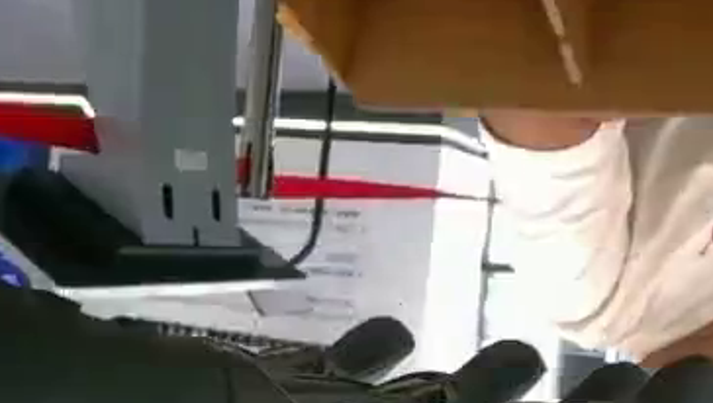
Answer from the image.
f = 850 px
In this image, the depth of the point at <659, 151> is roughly 77.2 cm.
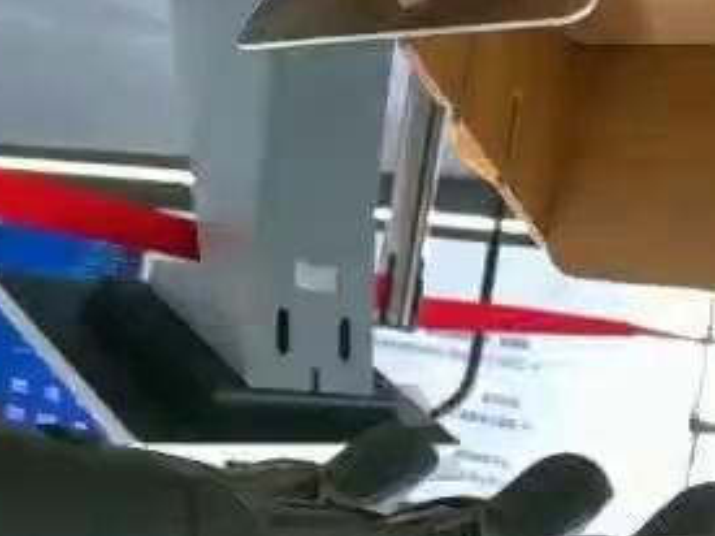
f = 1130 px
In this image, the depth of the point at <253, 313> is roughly 118.6 cm.
